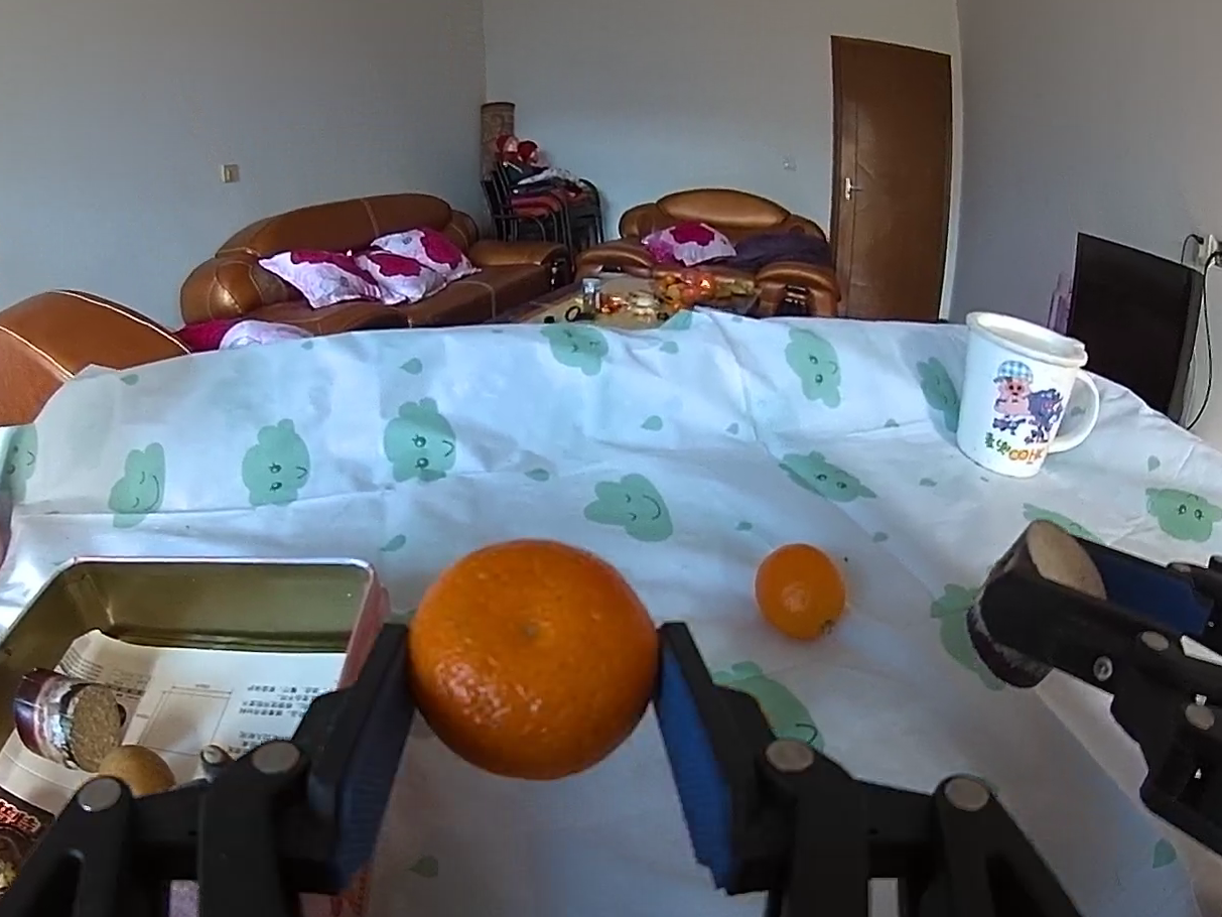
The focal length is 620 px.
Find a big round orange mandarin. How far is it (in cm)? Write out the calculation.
Position in the image: (534, 658)
Edge pixels: (409, 660), (658, 660)
Apparent size = 658 - 409 = 249 px
True size ~ 4.3 cm
Depth = focal length * true size / apparent size = 620 * 4.3 / 249 = 10.7 cm
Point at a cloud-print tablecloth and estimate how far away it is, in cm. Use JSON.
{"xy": [653, 419], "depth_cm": 39.2}
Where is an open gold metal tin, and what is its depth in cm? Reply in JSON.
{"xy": [220, 591], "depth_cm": 21.5}
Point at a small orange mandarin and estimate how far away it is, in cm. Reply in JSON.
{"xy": [801, 593], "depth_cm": 21.9}
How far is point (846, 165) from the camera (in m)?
3.461
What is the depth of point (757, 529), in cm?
29.6
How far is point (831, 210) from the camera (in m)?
3.622
